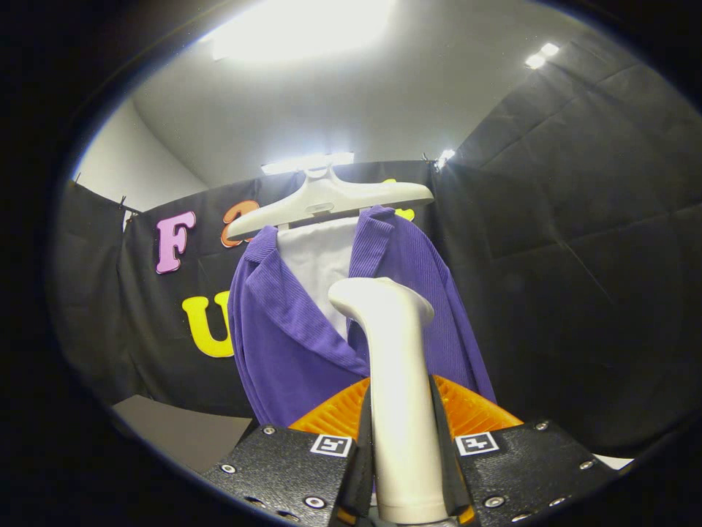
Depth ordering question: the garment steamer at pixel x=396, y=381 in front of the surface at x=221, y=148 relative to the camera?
Yep
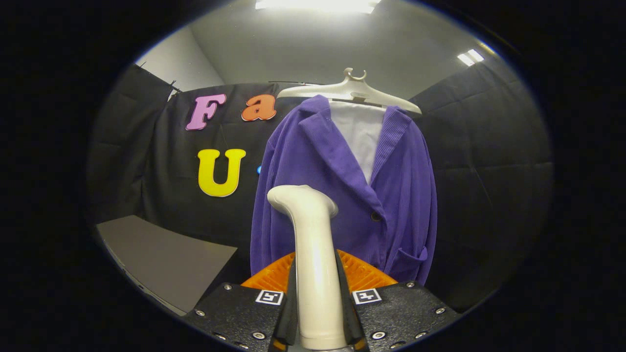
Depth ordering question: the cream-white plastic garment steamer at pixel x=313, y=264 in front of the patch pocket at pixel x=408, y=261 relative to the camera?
Yep
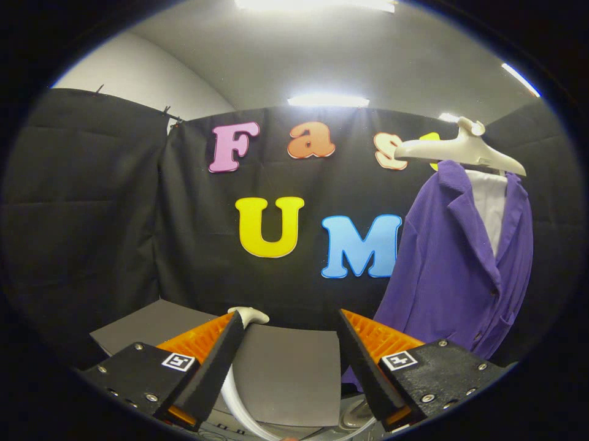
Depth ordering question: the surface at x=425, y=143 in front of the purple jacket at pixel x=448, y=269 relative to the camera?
Nope
